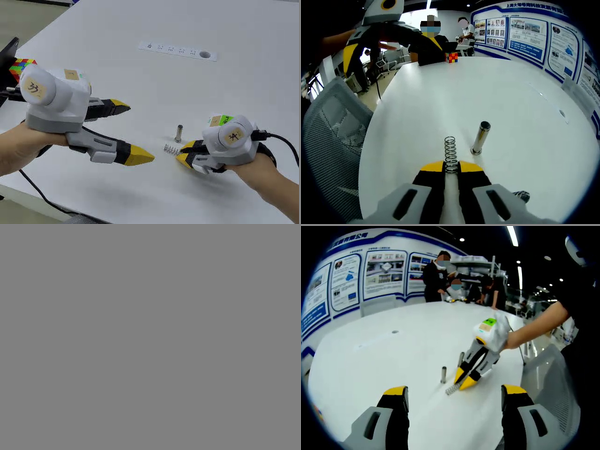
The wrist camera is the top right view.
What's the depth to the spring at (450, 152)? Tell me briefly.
Looks like 136 millimeters.
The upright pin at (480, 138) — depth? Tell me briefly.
Around 105 millimeters.
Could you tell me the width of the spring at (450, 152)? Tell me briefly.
16 millimeters
